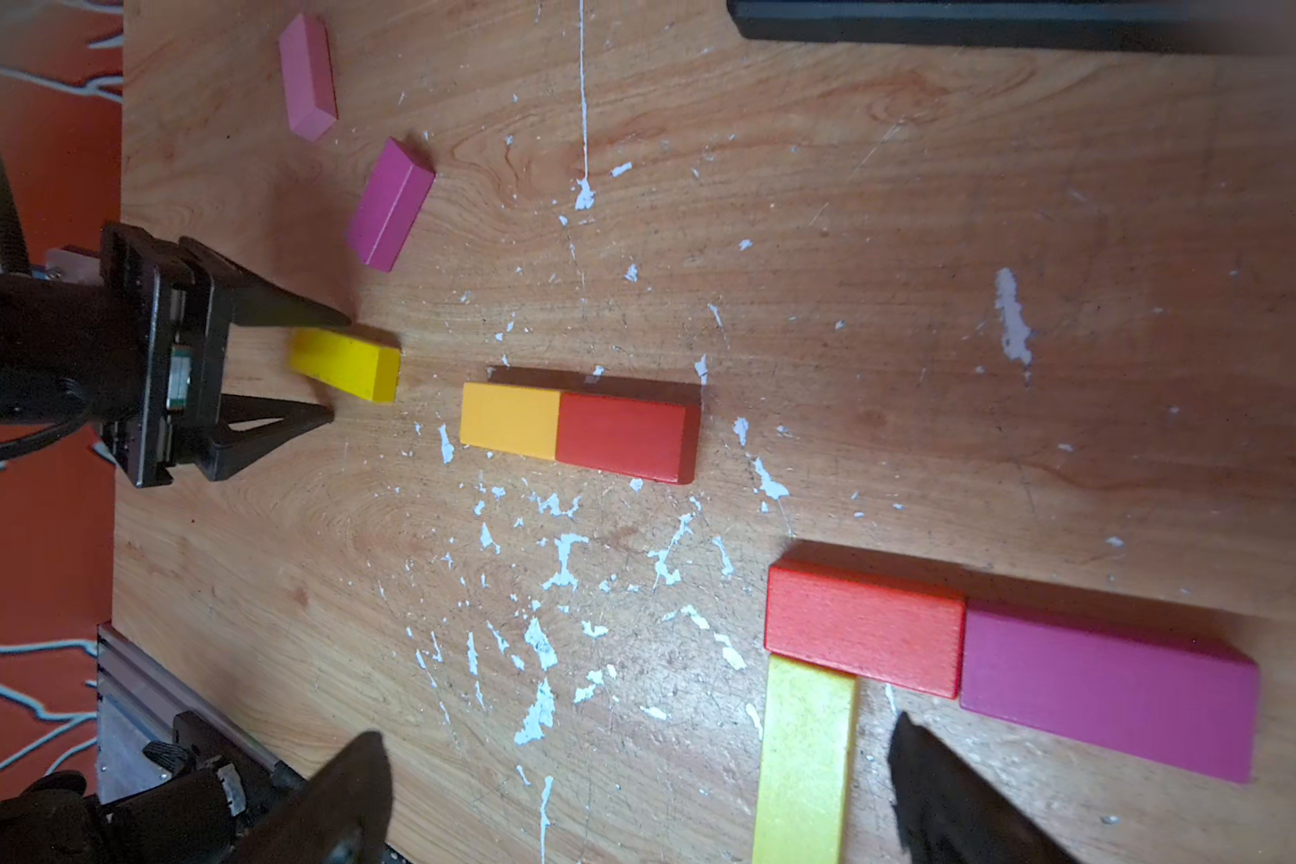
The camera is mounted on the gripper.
the red block at [863, 623] est. width - 3.1 cm.
nearer of the yellow block at [810, 695] and the purple block at [1154, 698] - The purple block.
the pink block at [399, 184] compared to the red block at [863, 623], nearer - The red block.
